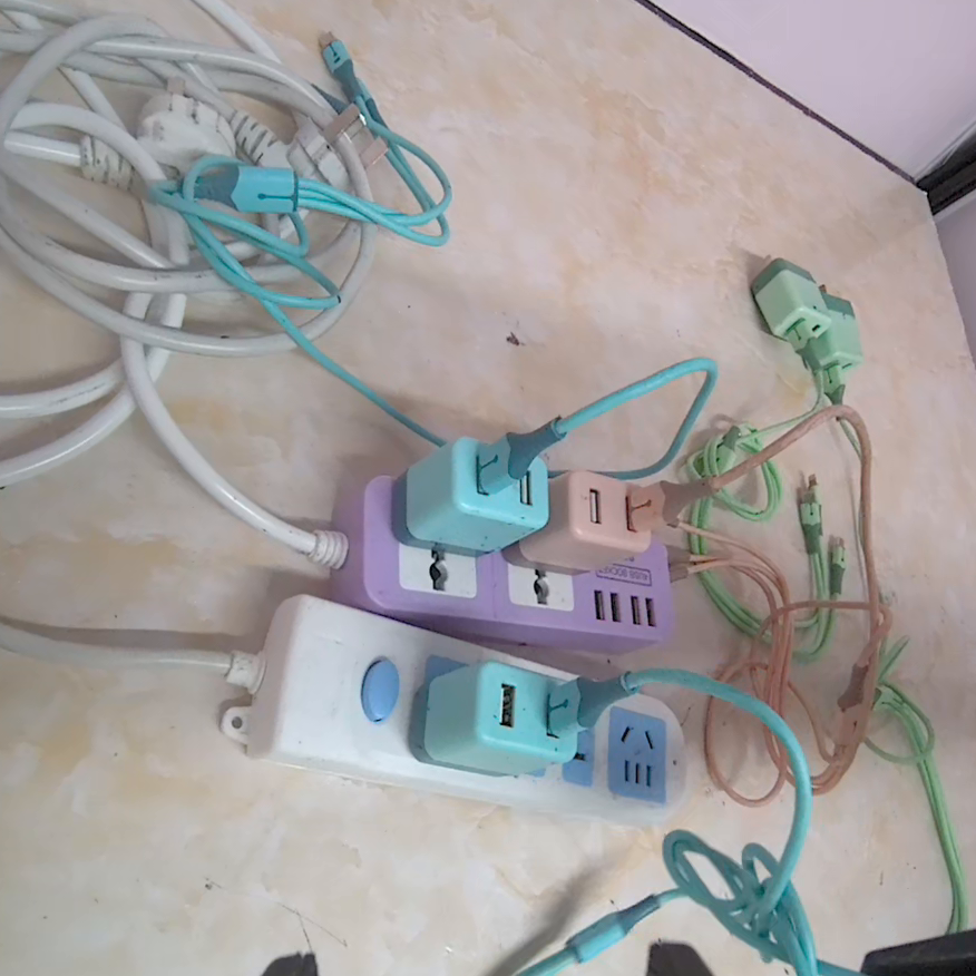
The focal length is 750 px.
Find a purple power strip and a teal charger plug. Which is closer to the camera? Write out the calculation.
Purple power strip: pixel (484, 598), depth: about 29.4 cm
Teal charger plug: pixel (469, 510), depth: about 24.5 cm
Comparison: 24.5 < 29.4
Closer to the camera: teal charger plug
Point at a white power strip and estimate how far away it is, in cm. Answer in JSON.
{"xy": [313, 724], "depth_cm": 24.4}
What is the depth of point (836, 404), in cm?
53.7
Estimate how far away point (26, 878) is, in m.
0.217
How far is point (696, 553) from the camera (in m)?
0.417
